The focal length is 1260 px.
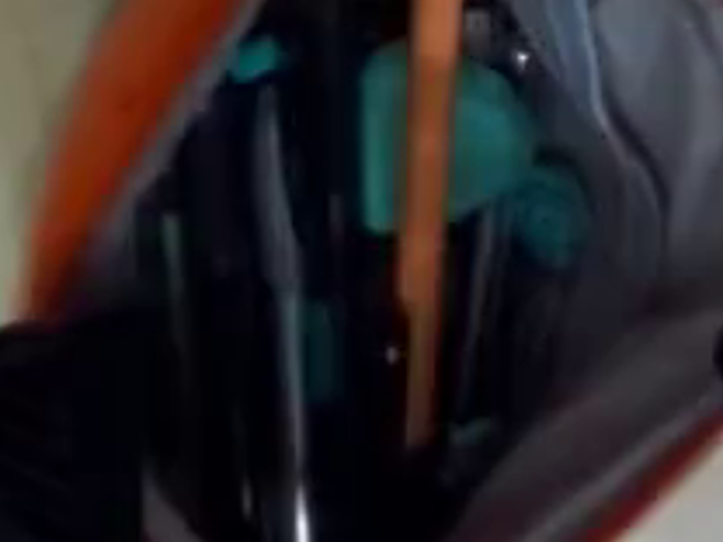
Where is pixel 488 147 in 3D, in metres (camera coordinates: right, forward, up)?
(0.026, 0.275, 0.026)

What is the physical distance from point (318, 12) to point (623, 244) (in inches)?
2.97

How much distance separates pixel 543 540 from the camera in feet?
0.801

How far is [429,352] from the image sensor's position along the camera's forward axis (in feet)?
0.911

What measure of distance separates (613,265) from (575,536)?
56mm

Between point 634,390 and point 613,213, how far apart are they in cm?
4.1

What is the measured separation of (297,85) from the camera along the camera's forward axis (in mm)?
260

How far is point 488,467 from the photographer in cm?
28.5

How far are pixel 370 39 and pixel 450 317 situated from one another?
0.065 meters

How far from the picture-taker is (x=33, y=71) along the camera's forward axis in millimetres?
272

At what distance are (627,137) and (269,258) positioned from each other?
7.5 centimetres

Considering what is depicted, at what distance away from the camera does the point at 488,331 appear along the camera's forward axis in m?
0.297

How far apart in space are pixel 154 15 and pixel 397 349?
0.100 metres

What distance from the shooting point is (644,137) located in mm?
242

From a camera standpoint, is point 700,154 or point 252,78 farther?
point 252,78

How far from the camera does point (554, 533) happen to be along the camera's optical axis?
0.242 metres

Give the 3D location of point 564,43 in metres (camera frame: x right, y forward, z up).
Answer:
(0.037, 0.247, 0.043)

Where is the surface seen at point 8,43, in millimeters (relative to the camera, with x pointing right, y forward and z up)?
(-77, 268, 50)

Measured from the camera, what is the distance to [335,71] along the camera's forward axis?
0.260m
